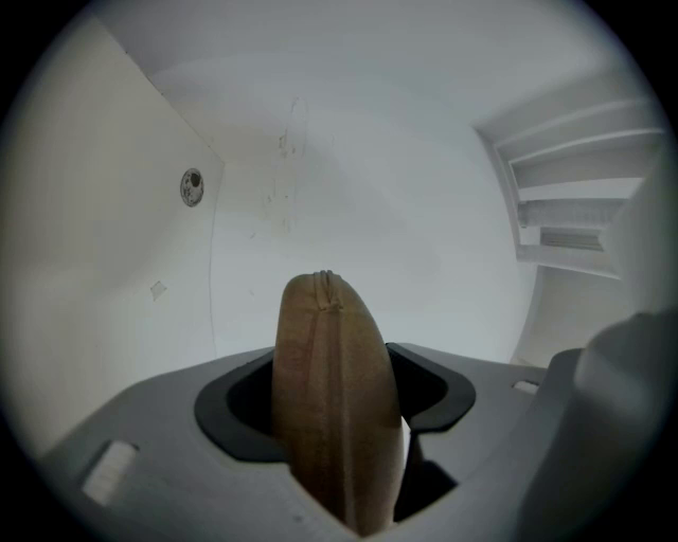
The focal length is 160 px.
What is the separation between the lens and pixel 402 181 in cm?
39.4

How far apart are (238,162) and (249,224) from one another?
152mm

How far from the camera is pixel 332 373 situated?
72 mm

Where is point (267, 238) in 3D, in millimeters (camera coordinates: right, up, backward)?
(-160, 66, -337)

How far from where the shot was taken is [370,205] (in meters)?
0.384

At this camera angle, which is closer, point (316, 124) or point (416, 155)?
point (316, 124)

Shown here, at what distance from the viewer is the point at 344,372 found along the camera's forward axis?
73 mm

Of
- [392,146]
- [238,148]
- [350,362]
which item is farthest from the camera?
[392,146]

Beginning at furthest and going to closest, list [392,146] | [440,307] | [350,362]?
1. [440,307]
2. [392,146]
3. [350,362]

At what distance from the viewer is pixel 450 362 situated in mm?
65

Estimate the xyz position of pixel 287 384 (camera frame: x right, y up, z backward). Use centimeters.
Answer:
(-2.6, -6.0, -6.9)

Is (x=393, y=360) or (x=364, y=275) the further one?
(x=364, y=275)

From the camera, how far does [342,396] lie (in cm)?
6.5

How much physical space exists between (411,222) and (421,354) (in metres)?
0.414

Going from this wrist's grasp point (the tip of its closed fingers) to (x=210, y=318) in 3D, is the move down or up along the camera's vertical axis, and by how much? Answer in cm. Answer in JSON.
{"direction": "down", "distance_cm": 6.9}

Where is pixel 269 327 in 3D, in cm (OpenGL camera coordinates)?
(-17.3, -14.9, -36.5)

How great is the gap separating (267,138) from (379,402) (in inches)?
18.79

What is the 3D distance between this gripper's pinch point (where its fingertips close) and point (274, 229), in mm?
307

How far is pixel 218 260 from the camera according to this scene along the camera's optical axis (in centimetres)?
31.3

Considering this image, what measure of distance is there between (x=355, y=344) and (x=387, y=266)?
0.363m

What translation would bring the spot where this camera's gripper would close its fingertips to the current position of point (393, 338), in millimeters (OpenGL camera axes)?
(164, -169, -356)

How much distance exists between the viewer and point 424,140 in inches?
15.35

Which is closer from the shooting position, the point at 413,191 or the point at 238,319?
the point at 238,319

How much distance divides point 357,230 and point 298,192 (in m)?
0.167

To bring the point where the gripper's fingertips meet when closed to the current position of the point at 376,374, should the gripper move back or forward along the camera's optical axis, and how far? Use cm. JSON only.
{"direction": "back", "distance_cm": 3.4}

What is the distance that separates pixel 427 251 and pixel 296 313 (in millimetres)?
469

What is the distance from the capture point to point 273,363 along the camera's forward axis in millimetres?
78
